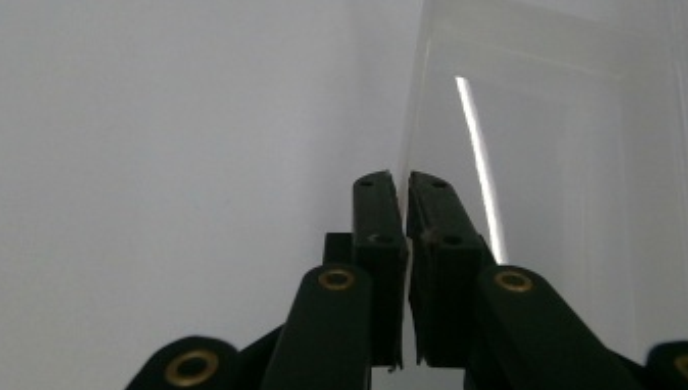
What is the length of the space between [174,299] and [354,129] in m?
0.079

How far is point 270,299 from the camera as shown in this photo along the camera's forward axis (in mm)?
134

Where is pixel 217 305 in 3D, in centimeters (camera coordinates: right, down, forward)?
(-3.7, 3.2, 13.2)

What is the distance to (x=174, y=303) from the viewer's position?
13.1cm

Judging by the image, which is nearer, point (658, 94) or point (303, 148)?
point (658, 94)

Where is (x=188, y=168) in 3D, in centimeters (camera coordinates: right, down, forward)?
(-5.1, -0.9, 14.7)

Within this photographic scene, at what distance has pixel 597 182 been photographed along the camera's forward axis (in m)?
0.105

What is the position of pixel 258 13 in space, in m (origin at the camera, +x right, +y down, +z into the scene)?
(-0.034, -0.072, 0.173)

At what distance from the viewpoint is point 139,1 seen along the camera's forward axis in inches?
6.71

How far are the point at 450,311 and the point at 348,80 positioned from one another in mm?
119

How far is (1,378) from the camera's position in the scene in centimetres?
12.1

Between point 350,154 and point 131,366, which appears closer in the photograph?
point 131,366

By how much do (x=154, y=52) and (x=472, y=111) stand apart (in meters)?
0.119

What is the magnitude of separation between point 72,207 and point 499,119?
0.128 meters

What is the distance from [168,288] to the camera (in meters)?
0.132

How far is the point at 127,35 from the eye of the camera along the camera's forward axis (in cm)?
16.4

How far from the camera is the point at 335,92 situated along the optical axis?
16.2cm

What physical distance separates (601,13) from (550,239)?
0.073 metres

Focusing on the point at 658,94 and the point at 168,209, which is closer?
the point at 658,94

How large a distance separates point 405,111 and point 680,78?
3.22 inches

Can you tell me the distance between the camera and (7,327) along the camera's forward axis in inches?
4.93
